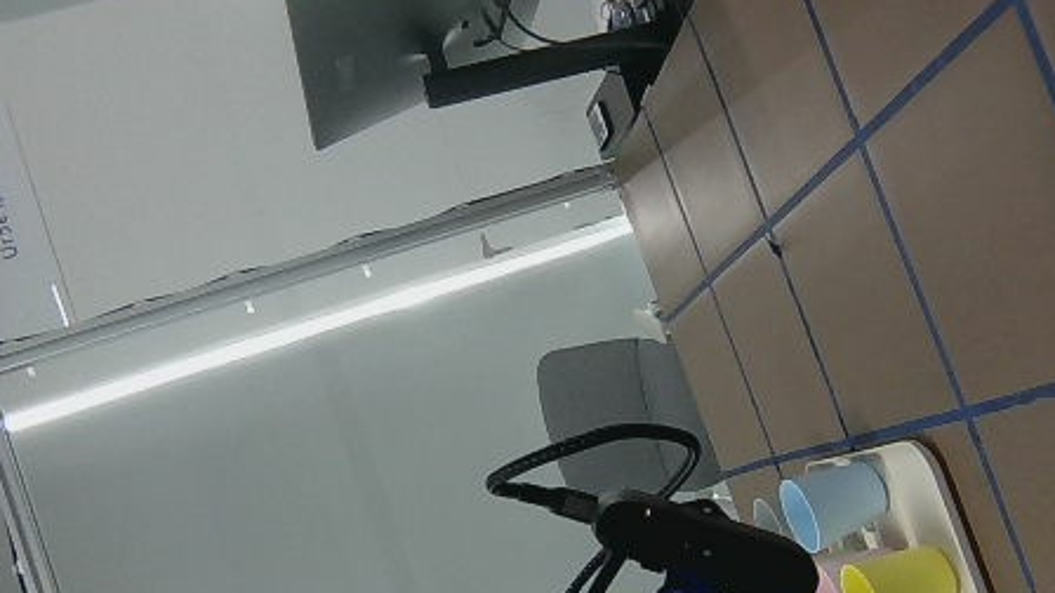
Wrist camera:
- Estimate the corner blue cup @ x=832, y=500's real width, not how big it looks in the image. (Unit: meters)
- 0.069 m.
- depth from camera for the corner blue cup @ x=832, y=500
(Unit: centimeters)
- 104.3 cm.
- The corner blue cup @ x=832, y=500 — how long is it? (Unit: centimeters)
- 10.6 cm.
